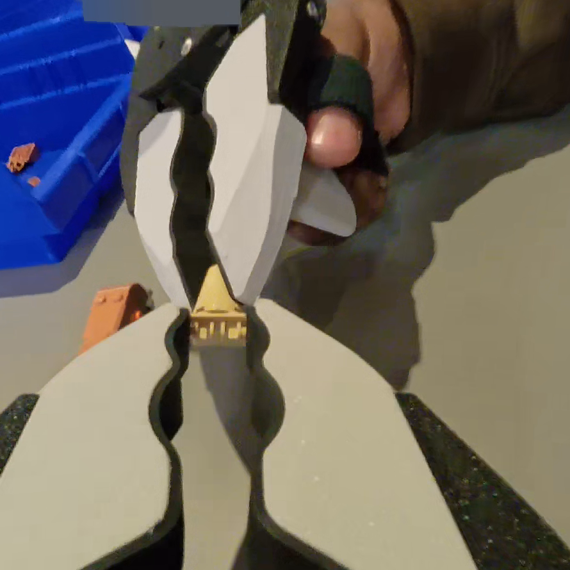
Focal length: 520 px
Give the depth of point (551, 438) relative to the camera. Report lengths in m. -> 0.184
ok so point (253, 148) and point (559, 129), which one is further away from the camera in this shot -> point (559, 129)
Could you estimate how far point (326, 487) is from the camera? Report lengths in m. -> 0.075
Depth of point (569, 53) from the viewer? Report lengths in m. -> 0.315
